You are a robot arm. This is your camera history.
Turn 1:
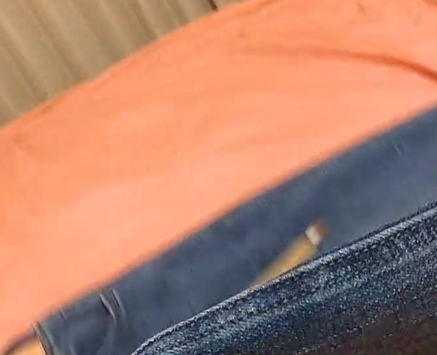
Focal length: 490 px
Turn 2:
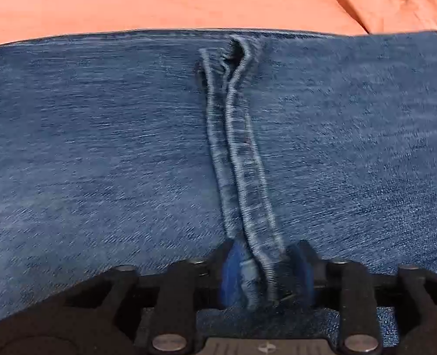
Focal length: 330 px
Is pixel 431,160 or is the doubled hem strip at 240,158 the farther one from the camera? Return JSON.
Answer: {"answer": "pixel 431,160"}
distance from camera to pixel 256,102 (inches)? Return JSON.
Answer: {"answer_in": 7.2}
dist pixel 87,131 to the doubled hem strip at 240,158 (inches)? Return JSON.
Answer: {"answer_in": 3.3}
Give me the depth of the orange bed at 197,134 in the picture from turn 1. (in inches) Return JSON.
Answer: {"answer_in": 24.7}
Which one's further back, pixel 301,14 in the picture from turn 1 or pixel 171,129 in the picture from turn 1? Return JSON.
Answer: {"answer": "pixel 301,14 in the picture from turn 1"}
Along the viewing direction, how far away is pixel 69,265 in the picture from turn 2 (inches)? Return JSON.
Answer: {"answer_in": 5.3}
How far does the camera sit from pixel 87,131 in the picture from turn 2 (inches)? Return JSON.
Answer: {"answer_in": 6.4}
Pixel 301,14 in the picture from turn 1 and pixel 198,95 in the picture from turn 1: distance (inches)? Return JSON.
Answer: {"answer_in": 11.7}
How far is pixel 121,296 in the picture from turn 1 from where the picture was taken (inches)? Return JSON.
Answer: {"answer_in": 15.4}
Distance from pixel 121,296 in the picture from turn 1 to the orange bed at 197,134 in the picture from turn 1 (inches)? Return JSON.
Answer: {"answer_in": 11.3}
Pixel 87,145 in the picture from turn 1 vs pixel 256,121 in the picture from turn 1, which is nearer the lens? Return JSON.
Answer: {"answer": "pixel 256,121 in the picture from turn 1"}
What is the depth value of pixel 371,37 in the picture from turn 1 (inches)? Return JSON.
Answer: {"answer_in": 27.4}
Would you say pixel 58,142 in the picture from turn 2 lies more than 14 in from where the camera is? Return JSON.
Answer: {"answer": false}
